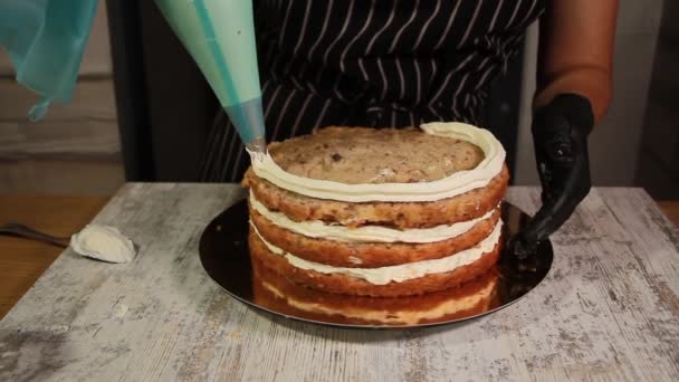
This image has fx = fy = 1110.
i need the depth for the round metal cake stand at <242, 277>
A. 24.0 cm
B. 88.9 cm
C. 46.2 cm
B.
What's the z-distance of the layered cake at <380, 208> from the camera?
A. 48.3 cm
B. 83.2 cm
B.
